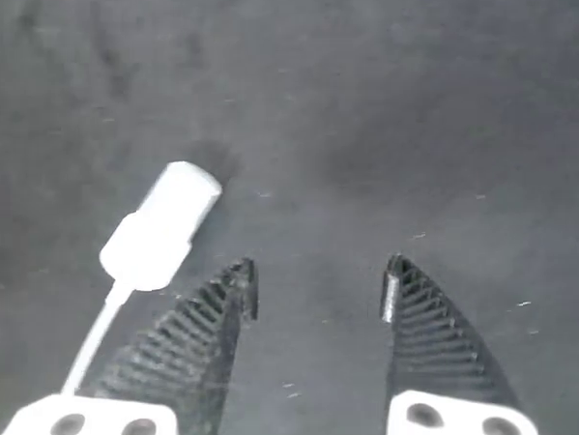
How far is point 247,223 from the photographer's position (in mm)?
153

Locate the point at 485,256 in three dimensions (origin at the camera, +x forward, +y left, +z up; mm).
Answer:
(150, -67, -13)

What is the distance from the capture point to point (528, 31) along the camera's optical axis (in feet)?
0.400

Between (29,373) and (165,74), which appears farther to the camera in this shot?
(29,373)

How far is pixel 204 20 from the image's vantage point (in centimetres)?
12.8

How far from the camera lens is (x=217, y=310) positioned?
0.105 m

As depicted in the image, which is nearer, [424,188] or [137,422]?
[137,422]

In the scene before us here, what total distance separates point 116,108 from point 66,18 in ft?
0.095

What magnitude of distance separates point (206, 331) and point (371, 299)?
7.9 centimetres

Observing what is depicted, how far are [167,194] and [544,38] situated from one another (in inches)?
4.73

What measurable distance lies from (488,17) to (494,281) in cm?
8.6

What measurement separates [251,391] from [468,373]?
0.116 meters

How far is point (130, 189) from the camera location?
0.494ft

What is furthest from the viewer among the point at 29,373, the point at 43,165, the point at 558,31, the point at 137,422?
the point at 29,373

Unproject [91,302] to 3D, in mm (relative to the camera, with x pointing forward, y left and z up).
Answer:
(170, 77, -33)

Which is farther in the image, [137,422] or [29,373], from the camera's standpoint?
[29,373]

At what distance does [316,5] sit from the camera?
0.124 m

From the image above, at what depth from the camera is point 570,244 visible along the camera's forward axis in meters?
0.146

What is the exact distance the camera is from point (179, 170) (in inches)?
5.62

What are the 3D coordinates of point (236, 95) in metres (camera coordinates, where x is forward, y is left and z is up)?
(0.136, 0.017, 0.038)

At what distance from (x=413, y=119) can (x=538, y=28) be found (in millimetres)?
40

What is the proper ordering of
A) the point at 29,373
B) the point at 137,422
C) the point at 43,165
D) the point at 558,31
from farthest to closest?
the point at 29,373, the point at 43,165, the point at 558,31, the point at 137,422

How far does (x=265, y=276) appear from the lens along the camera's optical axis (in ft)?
0.528
